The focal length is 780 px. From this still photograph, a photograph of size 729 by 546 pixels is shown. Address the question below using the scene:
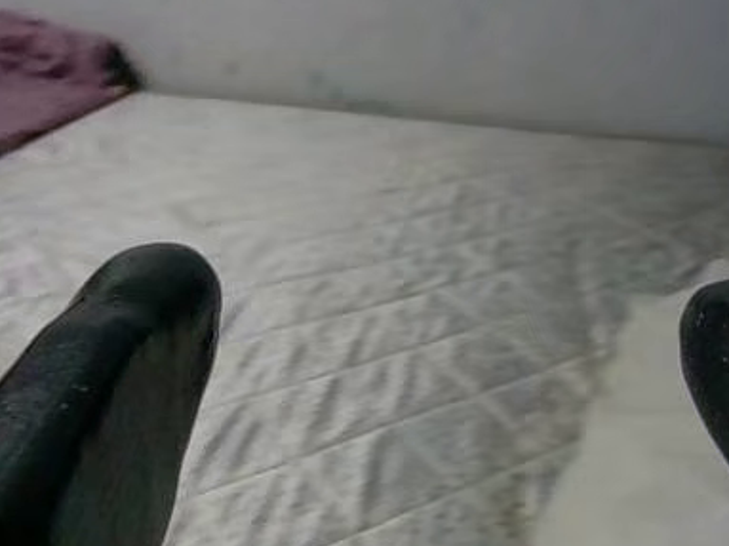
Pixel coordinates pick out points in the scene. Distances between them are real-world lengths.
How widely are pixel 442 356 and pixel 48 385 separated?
2.496ft

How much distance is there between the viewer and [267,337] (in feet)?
2.75

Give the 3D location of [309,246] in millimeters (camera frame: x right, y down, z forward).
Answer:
(-73, -35, 1032)

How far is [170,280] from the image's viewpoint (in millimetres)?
92

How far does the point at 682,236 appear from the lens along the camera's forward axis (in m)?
1.08

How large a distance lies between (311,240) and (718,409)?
964 mm

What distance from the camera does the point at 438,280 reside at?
3.135 ft

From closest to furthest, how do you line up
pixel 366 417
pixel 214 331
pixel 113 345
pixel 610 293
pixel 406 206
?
pixel 113 345 → pixel 214 331 → pixel 366 417 → pixel 610 293 → pixel 406 206

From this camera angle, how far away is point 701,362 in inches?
3.81

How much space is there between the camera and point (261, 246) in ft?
3.38

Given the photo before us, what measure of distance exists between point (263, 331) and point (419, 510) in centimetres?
29.9

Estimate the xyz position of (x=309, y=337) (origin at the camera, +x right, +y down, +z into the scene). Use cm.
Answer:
(-5.9, 7.0, 84.4)

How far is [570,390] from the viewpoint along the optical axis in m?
0.77

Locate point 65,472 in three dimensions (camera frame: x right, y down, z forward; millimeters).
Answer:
(-23, 16, 63)

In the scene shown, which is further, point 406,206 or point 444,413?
point 406,206

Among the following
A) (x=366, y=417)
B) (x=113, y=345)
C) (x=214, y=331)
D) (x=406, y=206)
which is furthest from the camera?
(x=406, y=206)

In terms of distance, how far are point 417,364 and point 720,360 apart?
0.72m

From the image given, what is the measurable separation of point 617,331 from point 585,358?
7.2 cm

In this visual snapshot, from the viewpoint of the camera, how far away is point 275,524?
0.61 meters

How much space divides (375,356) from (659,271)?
0.42 m

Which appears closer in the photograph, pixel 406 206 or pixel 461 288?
pixel 461 288

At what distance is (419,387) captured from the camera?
0.77m
